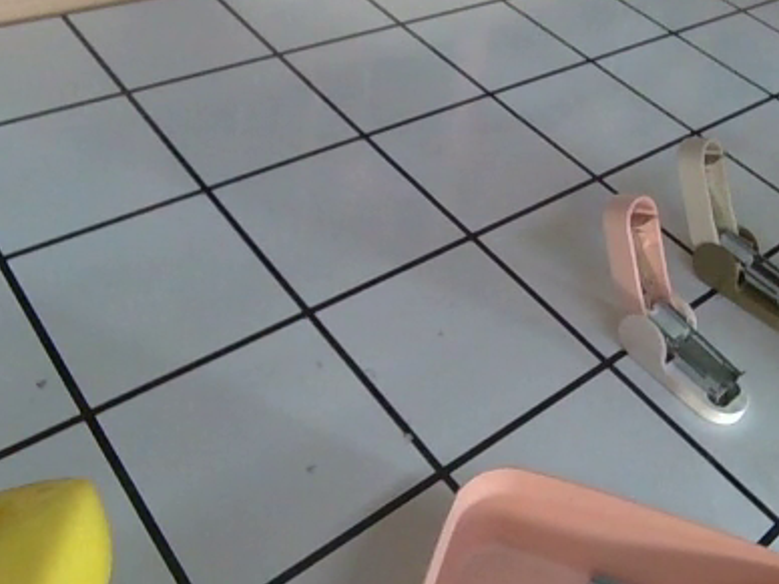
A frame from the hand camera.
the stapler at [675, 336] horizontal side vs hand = right
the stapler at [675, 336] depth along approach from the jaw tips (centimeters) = 24
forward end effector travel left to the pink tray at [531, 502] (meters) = 0.14
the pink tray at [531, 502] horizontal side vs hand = right
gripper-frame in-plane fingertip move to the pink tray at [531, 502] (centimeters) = 1 right, 14 down
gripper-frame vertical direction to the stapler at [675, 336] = down
